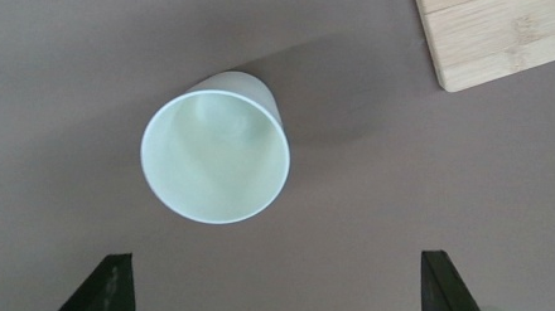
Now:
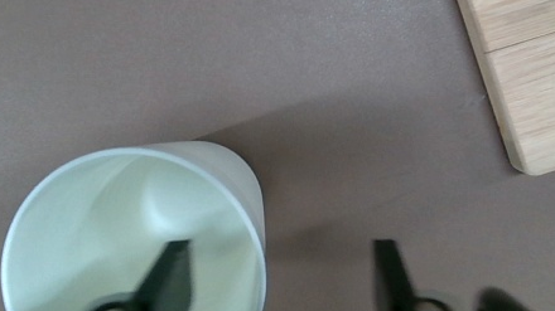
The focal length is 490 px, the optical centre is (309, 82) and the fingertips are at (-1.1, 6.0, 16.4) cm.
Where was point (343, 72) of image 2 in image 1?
[329, 23]
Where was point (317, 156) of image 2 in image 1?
[311, 79]
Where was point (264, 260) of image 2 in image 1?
[287, 146]
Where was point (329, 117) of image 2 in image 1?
[319, 53]
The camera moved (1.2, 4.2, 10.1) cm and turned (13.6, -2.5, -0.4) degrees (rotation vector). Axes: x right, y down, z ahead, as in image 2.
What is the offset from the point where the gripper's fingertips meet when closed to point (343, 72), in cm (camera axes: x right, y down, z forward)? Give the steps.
Same point in image 1: (329, 23)
Lens distortion: small
Corrected for the turn = (329, 23) rotated by (-13.6, 2.5, 0.4) degrees = (351, 140)
Shift in y = 140 - 72 = 68 px
Pixels from centre = 140 - 82 = 58 px
Depth = (focal length * move down - pixels from centre * move ahead) / shift = (490 * 4.2 - 58 * 10.1) / 68 = (2058 - 585.8) / 68 = 1472.2 / 68 = 21.7 cm
Right of the camera = (x - centre x) * depth / focal length = (343 - 309) * 21.7 / 490 = 1.5 cm
Down from the camera = (y - centre y) * depth / focal length = (72 - 82) * 21.7 / 490 = -0.4 cm
From the fingertips = (right, down, depth) - fingertips = (1.5, -0.4, 21.7) - (-1.1, 6.0, 16.4) = (2.6, -6.4, 5.3) cm
Would the fingertips close on that exact spot? no
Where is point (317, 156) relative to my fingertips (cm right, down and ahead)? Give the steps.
Same point in image 1: (311, 79)
Lens distortion: small
Corrected for the turn = (311, 79) rotated by (-13.6, 2.5, 0.4) degrees = (332, 198)
Shift in y = 198 - 156 = 42 px
Pixels from centre = 198 - 82 = 116 px
Depth = (focal length * move down - pixels from centre * move ahead) / shift = (490 * 4.2 - 116 * 10.1) / 42 = (2058 - 1171.6) / 42 = 886.4 / 42 = 21.1 cm
Right of the camera = (x - centre x) * depth / focal length = (317 - 309) * 21.1 / 490 = 0.3 cm
Down from the camera = (y - centre y) * depth / focal length = (156 - 82) * 21.1 / 490 = 3.2 cm
From the fingertips = (right, down, depth) - fingertips = (0.3, 3.2, 21.1) - (-1.1, 6.0, 16.4) = (1.4, -2.8, 4.7) cm
Would the fingertips close on that exact spot? no
